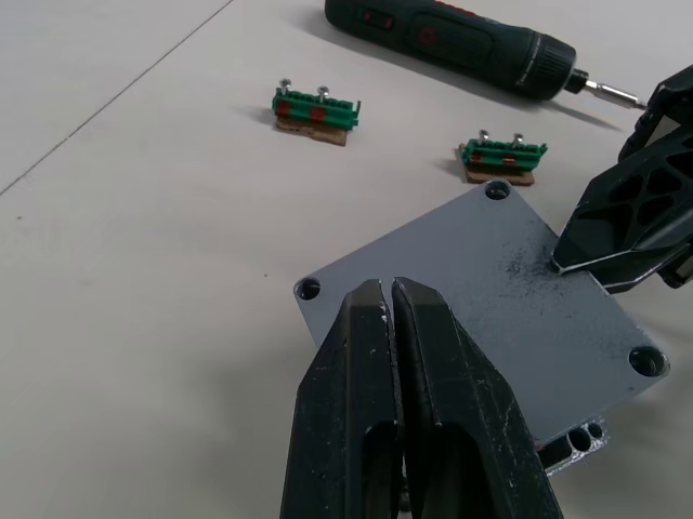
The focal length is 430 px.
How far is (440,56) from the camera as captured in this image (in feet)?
0.96

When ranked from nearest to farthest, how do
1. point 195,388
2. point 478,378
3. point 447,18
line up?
point 478,378
point 195,388
point 447,18

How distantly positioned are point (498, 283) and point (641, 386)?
0.04 m

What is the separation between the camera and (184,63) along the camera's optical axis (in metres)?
0.26

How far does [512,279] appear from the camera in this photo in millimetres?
118

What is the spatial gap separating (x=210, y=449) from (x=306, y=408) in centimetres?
10.3

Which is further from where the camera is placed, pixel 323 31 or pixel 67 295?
pixel 323 31

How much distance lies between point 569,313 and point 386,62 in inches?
9.55

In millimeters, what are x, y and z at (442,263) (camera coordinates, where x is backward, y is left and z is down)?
(-124, -28, 2)

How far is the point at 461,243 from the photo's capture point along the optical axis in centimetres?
12.6

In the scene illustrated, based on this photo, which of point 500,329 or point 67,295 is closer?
point 500,329

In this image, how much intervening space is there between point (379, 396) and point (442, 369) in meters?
0.01

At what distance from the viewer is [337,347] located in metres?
0.07

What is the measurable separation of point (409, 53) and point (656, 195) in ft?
0.76

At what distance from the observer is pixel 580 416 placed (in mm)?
102

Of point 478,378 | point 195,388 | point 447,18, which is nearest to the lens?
point 478,378

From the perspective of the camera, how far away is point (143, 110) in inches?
9.16

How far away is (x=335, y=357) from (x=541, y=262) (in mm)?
78

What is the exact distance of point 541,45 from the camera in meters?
0.26

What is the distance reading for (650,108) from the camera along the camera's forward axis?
5.76 inches

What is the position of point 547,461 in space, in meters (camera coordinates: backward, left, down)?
(-0.108, -0.052, 0.052)

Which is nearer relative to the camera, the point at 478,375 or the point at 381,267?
the point at 478,375

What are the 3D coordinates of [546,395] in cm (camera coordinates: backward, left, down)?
(-10.3, -4.9, 3.4)
